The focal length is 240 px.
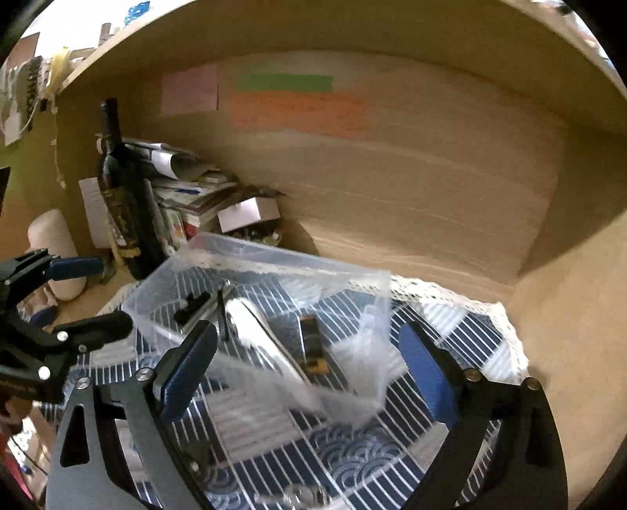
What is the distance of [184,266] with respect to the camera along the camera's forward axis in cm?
28.8

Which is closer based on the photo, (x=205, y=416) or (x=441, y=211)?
(x=205, y=416)

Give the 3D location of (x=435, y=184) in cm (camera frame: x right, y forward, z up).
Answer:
(17.4, 28.5, 10.3)

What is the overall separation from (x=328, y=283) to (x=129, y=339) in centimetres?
28.3

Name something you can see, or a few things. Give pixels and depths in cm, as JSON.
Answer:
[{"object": "black clip", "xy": [192, 304], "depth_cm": 28.0}, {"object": "small dark block", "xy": [311, 345], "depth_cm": 25.1}]

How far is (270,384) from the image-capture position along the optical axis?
16.5 centimetres

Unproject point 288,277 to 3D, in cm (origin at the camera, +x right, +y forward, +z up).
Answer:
(-2.6, 33.4, -2.3)

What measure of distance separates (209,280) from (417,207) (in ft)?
1.04

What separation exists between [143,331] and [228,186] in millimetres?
240

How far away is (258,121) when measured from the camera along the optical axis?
0.32m

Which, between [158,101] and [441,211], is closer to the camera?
[441,211]

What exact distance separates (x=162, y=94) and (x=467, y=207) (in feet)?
1.85

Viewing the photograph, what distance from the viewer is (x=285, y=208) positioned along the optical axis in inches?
15.17

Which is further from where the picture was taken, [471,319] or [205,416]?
[471,319]

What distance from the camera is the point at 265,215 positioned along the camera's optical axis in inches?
13.38

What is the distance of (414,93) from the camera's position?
0.23m

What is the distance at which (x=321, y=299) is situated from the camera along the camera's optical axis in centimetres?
32.4

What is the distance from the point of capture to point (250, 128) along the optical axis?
12.85 inches
